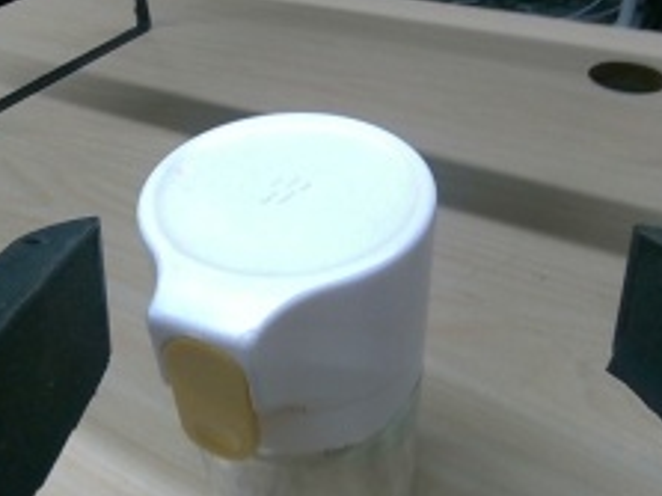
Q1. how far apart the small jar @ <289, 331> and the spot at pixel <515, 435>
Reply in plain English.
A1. Approximately 5.5 inches.

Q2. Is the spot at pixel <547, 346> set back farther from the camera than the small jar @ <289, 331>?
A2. Yes.

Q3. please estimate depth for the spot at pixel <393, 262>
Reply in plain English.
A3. I'd say 4.6 inches.

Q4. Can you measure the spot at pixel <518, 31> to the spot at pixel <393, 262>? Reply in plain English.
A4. Roughly 16.1 inches in a straight line.

